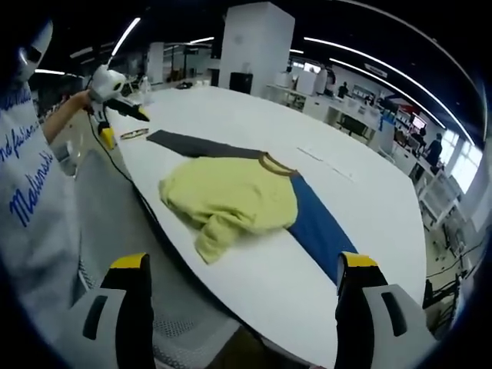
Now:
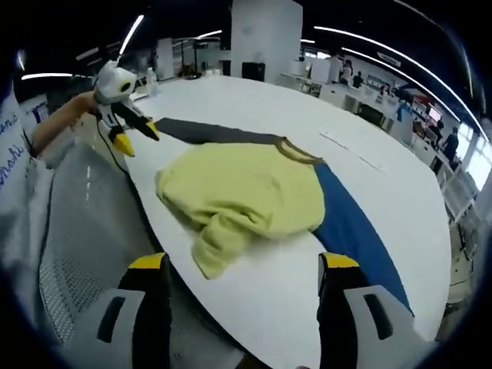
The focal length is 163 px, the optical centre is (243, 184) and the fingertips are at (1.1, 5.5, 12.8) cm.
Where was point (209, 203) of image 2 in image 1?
[208, 207]
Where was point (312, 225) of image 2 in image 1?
[286, 223]
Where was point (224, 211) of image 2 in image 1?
[219, 213]
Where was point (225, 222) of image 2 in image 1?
[221, 221]
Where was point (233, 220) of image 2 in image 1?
[227, 219]
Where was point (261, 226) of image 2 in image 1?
[247, 224]
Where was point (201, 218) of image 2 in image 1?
[202, 218]
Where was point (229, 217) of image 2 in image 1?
[224, 218]
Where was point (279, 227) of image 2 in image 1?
[260, 224]
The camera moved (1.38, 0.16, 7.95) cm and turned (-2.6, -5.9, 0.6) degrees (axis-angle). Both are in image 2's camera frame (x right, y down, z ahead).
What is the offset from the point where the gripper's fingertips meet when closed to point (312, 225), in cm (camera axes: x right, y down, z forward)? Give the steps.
Match in image 1: (286, 223)
Lens distortion: small
Without the rotation = (286, 223) rotated by (2.6, 5.9, -0.6) degrees = (304, 216)
Shift in y = 216 - 225 = -9 px, too small to triangulate
Estimated depth ≈ 24.3 cm
Right of the camera ≈ 11.2 cm
Down from the camera ≈ 6.7 cm
Offset = (right, down, depth) - fingertips = (11.2, 6.7, 24.3) - (1.1, 5.5, 12.8) = (10.1, 1.2, 11.5) cm
Between the fingers? no
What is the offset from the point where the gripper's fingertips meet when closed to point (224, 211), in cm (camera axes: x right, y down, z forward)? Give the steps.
Match in image 1: (219, 213)
Lens distortion: small
Without the rotation = (219, 213) rotated by (2.6, 5.9, -0.6) degrees = (236, 205)
Shift in x = 236 - 224 = 12 px
Pixels from centre = 236 - 243 = -7 px
Depth = (focal length * move right - pixels from centre * move ahead) / shift = (163 * 1.38 - (-7) * 7.95) / 12 = (224.94 - (-55.65)) / 12 = 280.59 / 12 = 23.4 cm
Right of the camera ≈ -2.9 cm
Down from the camera ≈ 4.0 cm
Offset = (right, down, depth) - fingertips = (-2.9, 4.0, 23.4) - (1.1, 5.5, 12.8) = (-4.0, -1.5, 10.6) cm
Between the fingers? no
